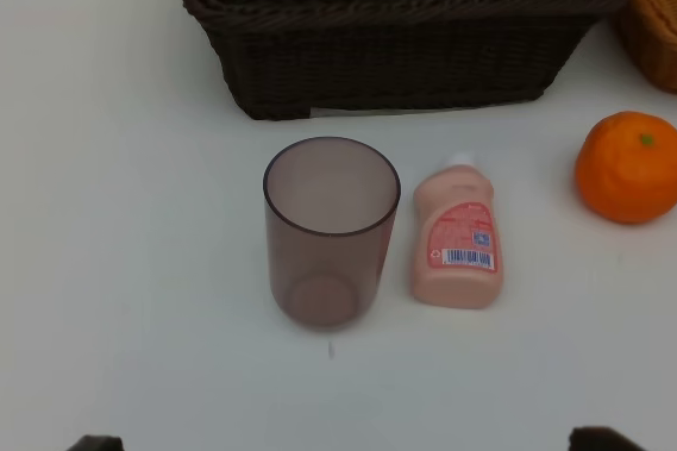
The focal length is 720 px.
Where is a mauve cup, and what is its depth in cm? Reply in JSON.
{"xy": [331, 188], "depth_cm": 37.5}
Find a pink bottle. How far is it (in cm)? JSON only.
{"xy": [457, 269], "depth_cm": 41.5}
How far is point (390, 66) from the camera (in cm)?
49.3
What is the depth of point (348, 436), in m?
0.382
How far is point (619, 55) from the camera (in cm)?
59.4
